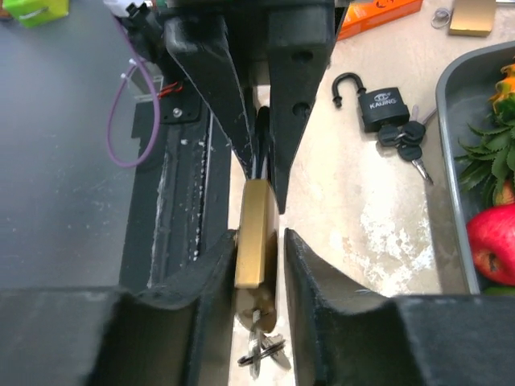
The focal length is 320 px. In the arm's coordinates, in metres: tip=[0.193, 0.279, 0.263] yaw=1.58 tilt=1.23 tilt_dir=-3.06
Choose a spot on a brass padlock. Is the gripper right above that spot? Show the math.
Brass padlock: at (256, 233)
Spot straight below the gripper: (260, 235)
Gap right in the picture ≈ 0.005 m
Gap up in the picture ≈ -0.007 m
Picture right, in the arm's axes = (cos(yaw), sin(yaw)) = (cos(1.58), sin(1.58)) = (-0.009, 1.000)
Picture up, in the arm's axes = (-sin(yaw), cos(yaw)) = (-1.000, -0.009)
Move = gap right × picture right + gap up × picture up = 0.005 × (-0.009, 1.000) + (-0.007) × (-1.000, -0.009) = (0.007, 0.005) m
Goal = tip + move = (0.193, 0.279) + (0.007, 0.005) = (0.200, 0.284) m
Length of the move = √(0.007² + 0.005²) = 0.009 m
Lined up (within 0.02 m)? 0.009 < 0.02, so yes
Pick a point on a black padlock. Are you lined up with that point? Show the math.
Black padlock: at (382, 108)
Spot straight below the gripper: (260, 235)
Gap right in the picture ≈ 0.107 m
Gap up in the picture ≈ 0.206 m
Picture right, in the arm's axes = (cos(yaw), sin(yaw)) = (cos(1.58), sin(1.58)) = (-0.009, 1.000)
Picture up, in the arm's axes = (-sin(yaw), cos(yaw)) = (-1.000, -0.009)
Move = gap right × picture right + gap up × picture up = 0.107 × (-0.009, 1.000) + 0.206 × (-1.000, -0.009) = (-0.207, 0.105) m
Goal = tip + move = (0.193, 0.279) + (-0.207, 0.105) = (-0.014, 0.384) m
Length of the move = √((-0.207)² + 0.105²) = 0.232 m
Lined up (within 0.02 m)? 0.232 ≥ 0.02, so no
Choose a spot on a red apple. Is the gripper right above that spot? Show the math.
Red apple: at (495, 241)
Spot straight below the gripper: (260, 235)
Gap right in the picture ≈ 0.178 m
Gap up in the picture ≈ 0.025 m
Picture right, in the arm's axes = (cos(yaw), sin(yaw)) = (cos(1.58), sin(1.58)) = (-0.009, 1.000)
Picture up, in the arm's axes = (-sin(yaw), cos(yaw)) = (-1.000, -0.009)
Move = gap right × picture right + gap up × picture up = 0.178 × (-0.009, 1.000) + 0.025 × (-1.000, -0.009) = (-0.027, 0.178) m
Goal = tip + move = (0.193, 0.279) + (-0.027, 0.178) = (0.166, 0.457) m
Length of the move = √((-0.027)² + 0.178²) = 0.180 m
Lined up (within 0.02 m)? 0.180 ≥ 0.02, so no
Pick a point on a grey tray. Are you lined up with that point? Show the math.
Grey tray: at (460, 215)
Spot straight below the gripper: (260, 235)
Gap right in the picture ≈ 0.156 m
Gap up in the picture ≈ 0.053 m
Picture right, in the arm's axes = (cos(yaw), sin(yaw)) = (cos(1.58), sin(1.58)) = (-0.009, 1.000)
Picture up, in the arm's axes = (-sin(yaw), cos(yaw)) = (-1.000, -0.009)
Move = gap right × picture right + gap up × picture up = 0.156 × (-0.009, 1.000) + 0.053 × (-1.000, -0.009) = (-0.054, 0.156) m
Goal = tip + move = (0.193, 0.279) + (-0.054, 0.156) = (0.139, 0.435) m
Length of the move = √((-0.054)² + 0.156²) = 0.165 m
Lined up (within 0.02 m)? 0.165 ≥ 0.02, so no
